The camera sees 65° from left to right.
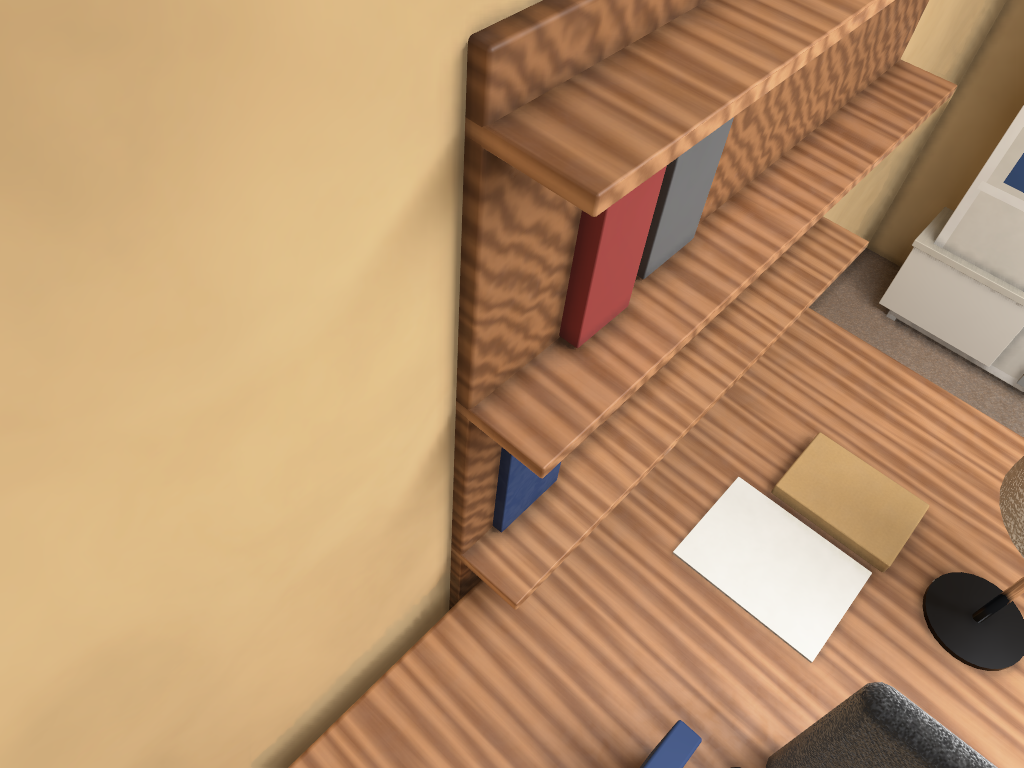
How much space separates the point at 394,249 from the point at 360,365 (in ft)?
0.530

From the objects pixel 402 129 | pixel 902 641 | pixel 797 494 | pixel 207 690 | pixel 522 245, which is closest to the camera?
pixel 402 129

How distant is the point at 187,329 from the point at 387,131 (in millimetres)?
262

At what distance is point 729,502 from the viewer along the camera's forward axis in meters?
1.895

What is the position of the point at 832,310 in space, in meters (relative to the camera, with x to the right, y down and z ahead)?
(1.350, -0.310, 3.361)

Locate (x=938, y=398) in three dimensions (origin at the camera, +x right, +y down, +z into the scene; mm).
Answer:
(1152, 39, 2155)

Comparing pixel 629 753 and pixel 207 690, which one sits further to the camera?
pixel 629 753

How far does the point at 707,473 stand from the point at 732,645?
0.425 m

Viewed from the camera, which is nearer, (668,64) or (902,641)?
(668,64)

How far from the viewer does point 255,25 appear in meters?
0.587

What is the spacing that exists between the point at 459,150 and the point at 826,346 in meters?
1.674

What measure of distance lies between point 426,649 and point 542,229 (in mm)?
972

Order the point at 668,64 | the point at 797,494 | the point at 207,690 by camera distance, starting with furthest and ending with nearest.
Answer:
the point at 797,494
the point at 207,690
the point at 668,64

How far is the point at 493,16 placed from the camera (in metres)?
0.781

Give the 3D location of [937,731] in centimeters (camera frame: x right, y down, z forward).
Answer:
(61.8, 50.5, 115.8)

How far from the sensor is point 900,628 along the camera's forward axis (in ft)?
5.711

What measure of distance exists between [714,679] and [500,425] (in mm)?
822

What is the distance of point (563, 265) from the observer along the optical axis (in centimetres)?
117.0

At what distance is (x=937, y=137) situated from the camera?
10.317ft

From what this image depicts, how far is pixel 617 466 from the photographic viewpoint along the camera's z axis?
5.810ft

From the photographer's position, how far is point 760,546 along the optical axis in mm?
1829

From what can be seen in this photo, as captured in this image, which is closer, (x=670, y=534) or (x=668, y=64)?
(x=668, y=64)

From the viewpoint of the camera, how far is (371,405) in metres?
1.043
